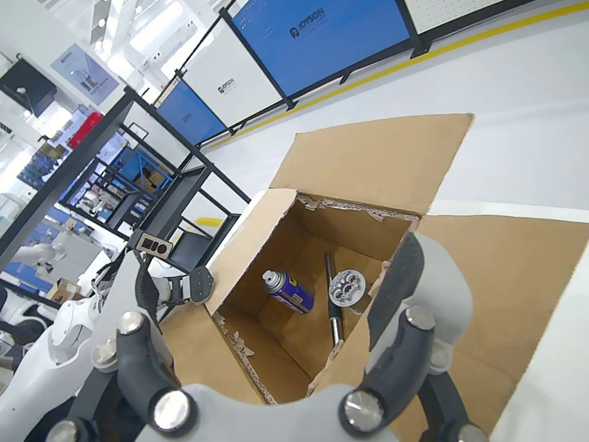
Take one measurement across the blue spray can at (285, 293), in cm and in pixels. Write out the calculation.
Real size ≈ 4.2 cm
Edges: (279, 301), (295, 281)
Apparent size = √((295 − 279)² + (301 − 281)²) = 26 px
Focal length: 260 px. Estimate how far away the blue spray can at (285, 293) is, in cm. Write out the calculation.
Distance from the camera = focal length × real size / apparent size = 260 × 4.2 / 26 = 42.0 cm
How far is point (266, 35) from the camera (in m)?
2.306
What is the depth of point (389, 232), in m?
0.320
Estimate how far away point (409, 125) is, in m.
0.304
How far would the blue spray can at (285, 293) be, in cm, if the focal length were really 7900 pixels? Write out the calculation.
Distance from the camera = focal length × real size / apparent size = 7900 × 4.2 / 26 = 1276.2 cm
